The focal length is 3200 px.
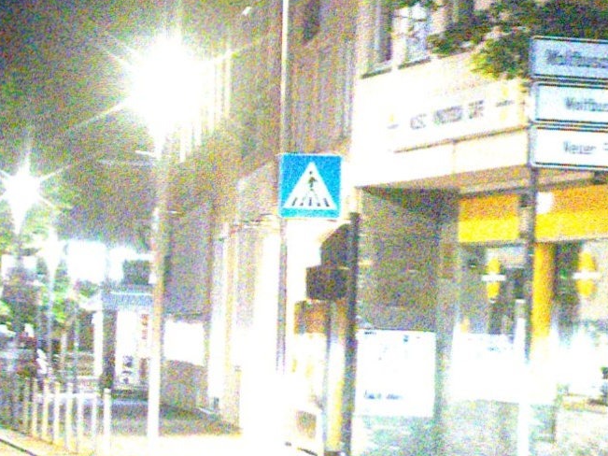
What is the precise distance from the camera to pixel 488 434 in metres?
38.0

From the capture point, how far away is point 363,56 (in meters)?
42.6

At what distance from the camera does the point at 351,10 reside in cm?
4298

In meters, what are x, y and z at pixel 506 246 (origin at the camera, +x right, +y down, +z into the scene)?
(2.44, 0.21, 38.39)

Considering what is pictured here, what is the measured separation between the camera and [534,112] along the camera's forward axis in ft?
106

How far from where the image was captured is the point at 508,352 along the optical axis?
1536 inches

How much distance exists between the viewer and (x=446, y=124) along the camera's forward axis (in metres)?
35.7

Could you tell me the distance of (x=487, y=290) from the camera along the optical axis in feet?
126

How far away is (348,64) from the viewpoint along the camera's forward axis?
45319 millimetres

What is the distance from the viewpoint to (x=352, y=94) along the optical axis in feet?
149
